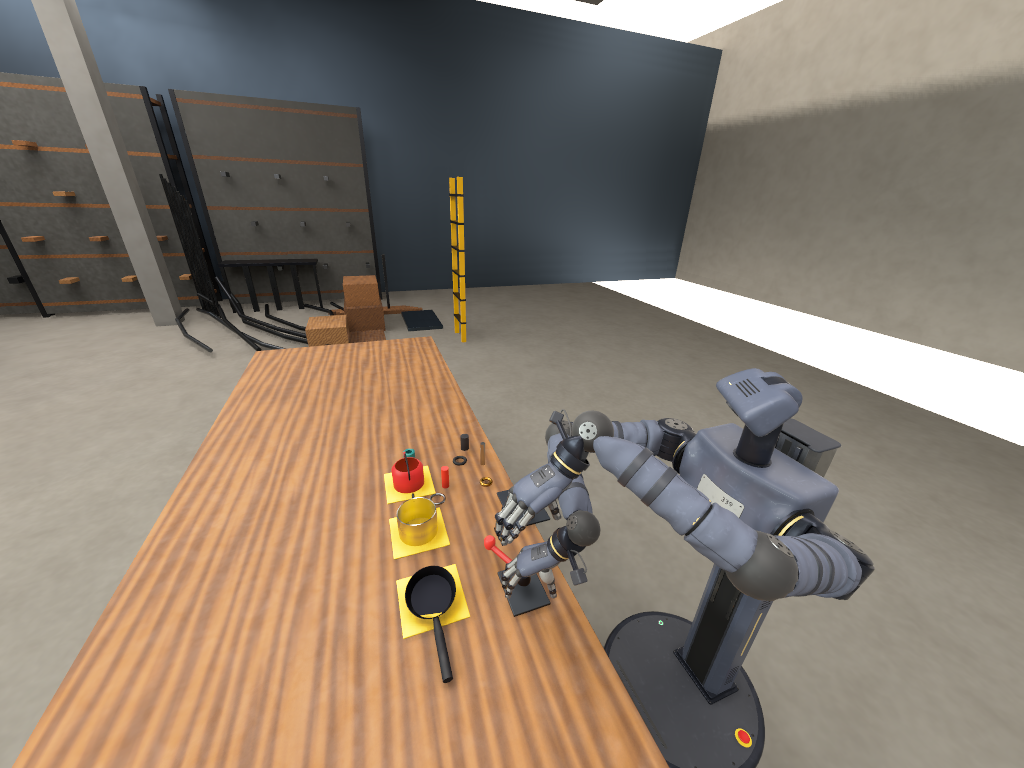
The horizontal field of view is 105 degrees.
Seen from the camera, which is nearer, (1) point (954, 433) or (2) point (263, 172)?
(1) point (954, 433)

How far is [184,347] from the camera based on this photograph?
4.728m

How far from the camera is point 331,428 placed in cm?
168.4

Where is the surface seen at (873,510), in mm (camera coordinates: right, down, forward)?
(2362, 827, 2543)

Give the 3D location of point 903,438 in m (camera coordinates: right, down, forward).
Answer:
(3.371, 0.469, 3.350)

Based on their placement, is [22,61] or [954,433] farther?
[22,61]

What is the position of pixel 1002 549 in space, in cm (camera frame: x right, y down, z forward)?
(287.6, 97.0, 228.1)

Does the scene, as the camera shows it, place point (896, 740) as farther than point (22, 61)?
No

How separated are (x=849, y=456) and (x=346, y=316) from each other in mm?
5479

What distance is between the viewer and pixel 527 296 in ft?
25.161

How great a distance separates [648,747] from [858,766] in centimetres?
133.9

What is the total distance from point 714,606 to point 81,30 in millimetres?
7576

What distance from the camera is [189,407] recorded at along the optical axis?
11.345 feet

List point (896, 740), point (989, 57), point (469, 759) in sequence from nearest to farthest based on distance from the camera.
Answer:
point (469, 759) → point (896, 740) → point (989, 57)

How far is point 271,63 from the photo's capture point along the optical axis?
18.894 feet

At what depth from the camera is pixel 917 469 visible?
295.7cm

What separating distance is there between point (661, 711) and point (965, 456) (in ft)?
12.112

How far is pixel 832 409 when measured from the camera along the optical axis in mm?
3789

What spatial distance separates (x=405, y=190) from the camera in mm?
7051

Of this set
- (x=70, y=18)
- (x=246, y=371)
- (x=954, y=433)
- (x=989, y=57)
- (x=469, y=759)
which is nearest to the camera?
(x=469, y=759)

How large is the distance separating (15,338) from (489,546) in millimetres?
7239

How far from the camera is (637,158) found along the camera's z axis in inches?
327.18

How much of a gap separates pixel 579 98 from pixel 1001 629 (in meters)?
8.708
